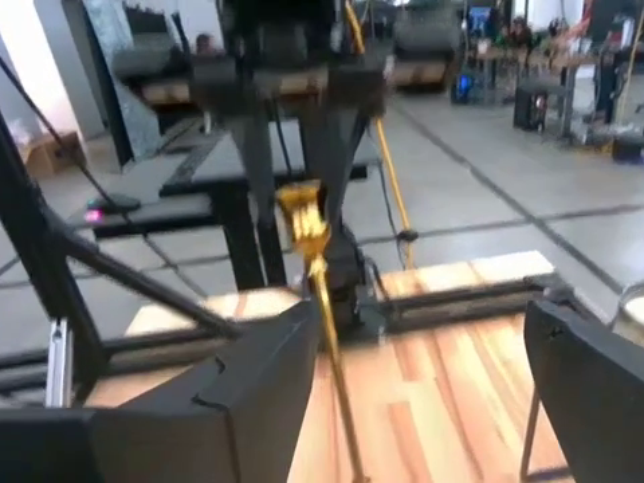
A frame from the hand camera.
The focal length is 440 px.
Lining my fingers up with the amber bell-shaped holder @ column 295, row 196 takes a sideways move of 5.7 cm left.
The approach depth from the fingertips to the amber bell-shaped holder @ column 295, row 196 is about 12.7 cm.
